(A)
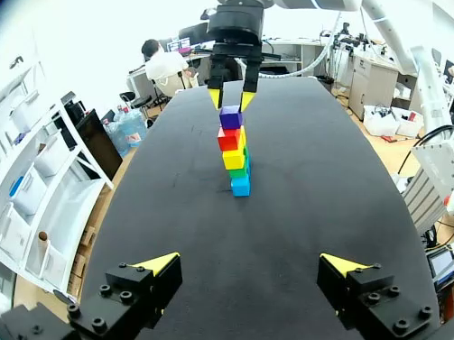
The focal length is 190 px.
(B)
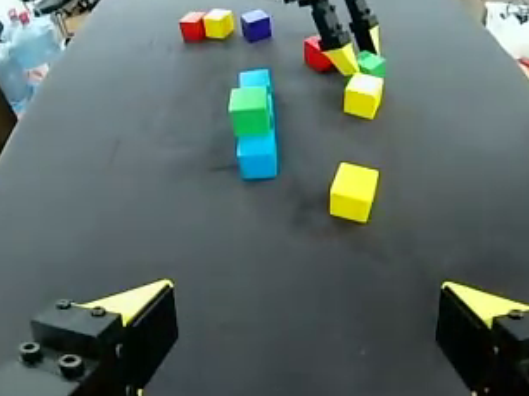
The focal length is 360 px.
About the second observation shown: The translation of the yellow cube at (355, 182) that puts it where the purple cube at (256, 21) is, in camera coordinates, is 0.10 m left, 0.19 m up and 0.18 m forward.
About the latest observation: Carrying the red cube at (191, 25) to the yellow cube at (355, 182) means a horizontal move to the right in the frame.
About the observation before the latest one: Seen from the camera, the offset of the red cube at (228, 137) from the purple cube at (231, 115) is 0.00 m left, 0.03 m down and 0.01 m forward.
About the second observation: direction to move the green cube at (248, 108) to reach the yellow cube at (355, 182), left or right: right
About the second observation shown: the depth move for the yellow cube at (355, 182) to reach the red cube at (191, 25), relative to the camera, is farther
